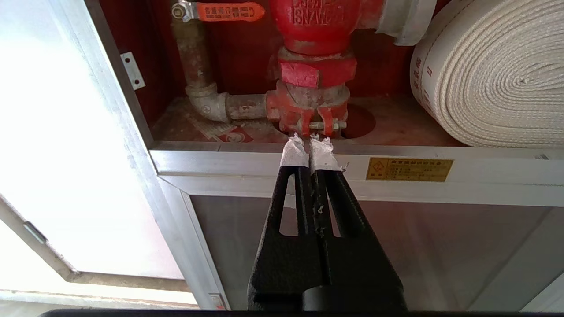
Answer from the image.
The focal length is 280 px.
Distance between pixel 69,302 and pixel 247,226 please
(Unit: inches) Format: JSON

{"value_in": 47.5}

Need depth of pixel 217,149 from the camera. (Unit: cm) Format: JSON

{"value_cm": 34.5}

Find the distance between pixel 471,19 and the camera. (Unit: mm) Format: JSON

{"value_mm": 274}

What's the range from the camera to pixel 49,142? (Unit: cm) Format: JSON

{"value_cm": 65.0}

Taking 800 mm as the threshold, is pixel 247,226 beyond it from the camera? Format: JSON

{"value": false}

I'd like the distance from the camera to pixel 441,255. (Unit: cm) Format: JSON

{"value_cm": 43.8}

